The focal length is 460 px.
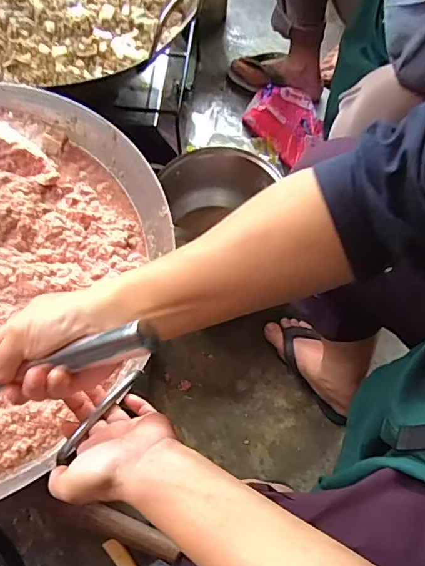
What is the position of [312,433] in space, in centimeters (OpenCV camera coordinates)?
(17.5, 27.1, 77.0)

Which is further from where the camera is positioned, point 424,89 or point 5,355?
point 424,89

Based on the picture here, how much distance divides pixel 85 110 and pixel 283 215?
0.47 meters

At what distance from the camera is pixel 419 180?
0.27m

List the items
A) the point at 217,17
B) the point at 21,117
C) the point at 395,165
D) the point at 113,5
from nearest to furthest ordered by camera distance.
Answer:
the point at 395,165 < the point at 21,117 < the point at 113,5 < the point at 217,17

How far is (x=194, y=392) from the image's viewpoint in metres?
0.80

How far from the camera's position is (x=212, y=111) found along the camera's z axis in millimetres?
1125

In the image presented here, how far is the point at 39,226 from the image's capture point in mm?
621

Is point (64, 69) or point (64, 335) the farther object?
point (64, 69)

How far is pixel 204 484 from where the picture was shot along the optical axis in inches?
11.32

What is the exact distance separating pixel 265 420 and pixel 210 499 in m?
0.52

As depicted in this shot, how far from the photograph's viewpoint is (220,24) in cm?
125.7

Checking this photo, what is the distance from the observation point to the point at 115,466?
0.29 m

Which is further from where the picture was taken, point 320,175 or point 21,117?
point 21,117

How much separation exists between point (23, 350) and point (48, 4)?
0.68m

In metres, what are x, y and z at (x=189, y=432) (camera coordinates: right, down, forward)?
(-0.040, 0.269, 0.765)

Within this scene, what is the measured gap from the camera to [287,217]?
0.31m

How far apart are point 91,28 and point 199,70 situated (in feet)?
1.35

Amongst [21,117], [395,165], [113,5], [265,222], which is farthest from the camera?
[113,5]

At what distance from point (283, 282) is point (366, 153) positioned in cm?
9.4

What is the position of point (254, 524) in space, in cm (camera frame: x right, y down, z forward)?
(2.8, 15.7, 27.0)

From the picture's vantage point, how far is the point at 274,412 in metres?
0.79

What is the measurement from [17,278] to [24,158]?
0.626 ft
